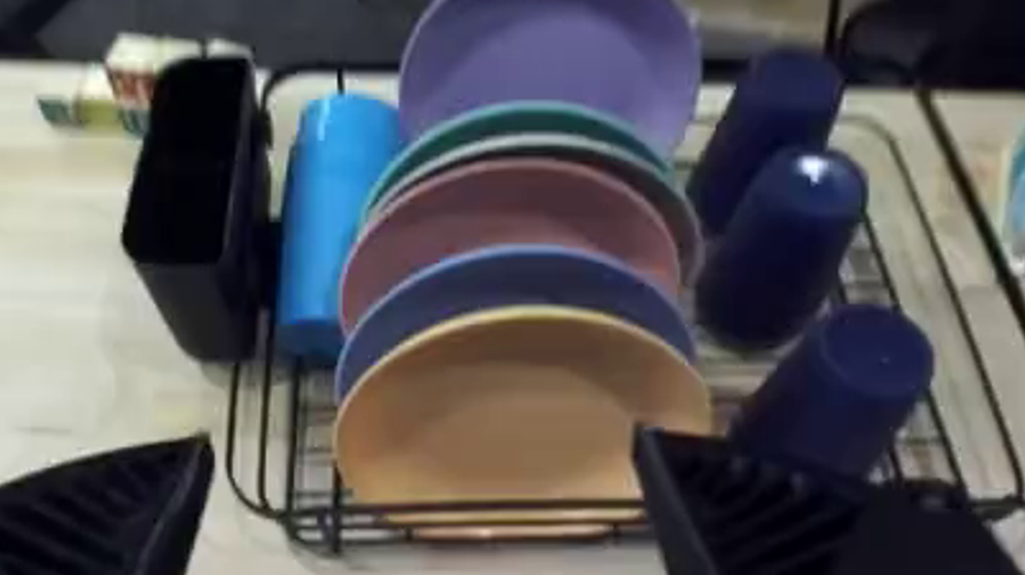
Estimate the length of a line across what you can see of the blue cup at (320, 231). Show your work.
True span ≈ 16.1 cm
Edges: (285, 349), (362, 95)
Span in the image = √((362 - 285)² + (349 - 95)²) = 265 px
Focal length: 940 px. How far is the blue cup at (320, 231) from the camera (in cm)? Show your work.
Distance = focal length · true span / span in the image = 940 · 16.1 / 265 = 57.1 cm
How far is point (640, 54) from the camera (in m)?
0.548
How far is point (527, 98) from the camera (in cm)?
56.8
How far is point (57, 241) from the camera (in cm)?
62.4
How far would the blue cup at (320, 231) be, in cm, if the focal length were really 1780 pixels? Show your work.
Distance = focal length · true span / span in the image = 1780 · 16.1 / 265 = 108.1 cm
